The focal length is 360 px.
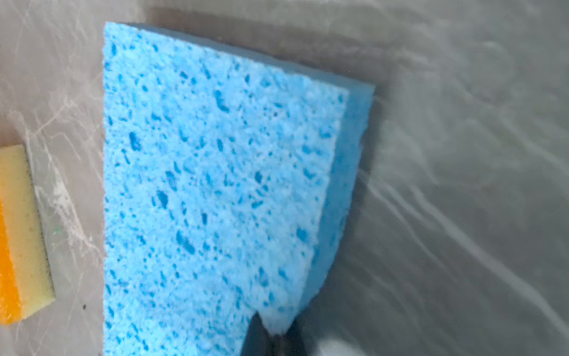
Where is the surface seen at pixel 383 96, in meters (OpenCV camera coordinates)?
(0.023, -0.018, 0.084)

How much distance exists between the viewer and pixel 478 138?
78 millimetres

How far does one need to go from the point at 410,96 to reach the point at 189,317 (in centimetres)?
8.2

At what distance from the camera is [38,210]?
165 millimetres

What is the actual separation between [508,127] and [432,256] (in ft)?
0.106

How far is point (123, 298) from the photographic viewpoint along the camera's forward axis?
12.2cm

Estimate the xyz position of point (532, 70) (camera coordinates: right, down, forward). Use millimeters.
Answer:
(49, -20, 70)

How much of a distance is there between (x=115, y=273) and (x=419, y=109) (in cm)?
10.4

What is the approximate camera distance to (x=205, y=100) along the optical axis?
0.084 meters

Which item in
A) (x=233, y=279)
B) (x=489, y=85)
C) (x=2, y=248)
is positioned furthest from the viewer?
(x=2, y=248)

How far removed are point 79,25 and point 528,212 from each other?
0.480 feet

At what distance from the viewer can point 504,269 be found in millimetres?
84

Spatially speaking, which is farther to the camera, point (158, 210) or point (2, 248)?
point (2, 248)

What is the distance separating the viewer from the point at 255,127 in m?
0.080

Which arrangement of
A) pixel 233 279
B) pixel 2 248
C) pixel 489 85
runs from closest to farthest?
pixel 489 85
pixel 233 279
pixel 2 248

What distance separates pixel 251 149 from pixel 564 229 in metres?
0.066

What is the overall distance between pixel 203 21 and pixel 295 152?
5.2 cm

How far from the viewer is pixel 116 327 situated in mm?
129

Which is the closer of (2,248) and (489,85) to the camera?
(489,85)

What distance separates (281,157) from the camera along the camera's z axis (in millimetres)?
79

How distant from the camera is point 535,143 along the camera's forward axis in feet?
0.243

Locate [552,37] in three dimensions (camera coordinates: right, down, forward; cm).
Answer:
(5.1, -2.5, 6.8)

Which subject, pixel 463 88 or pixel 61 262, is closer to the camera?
pixel 463 88
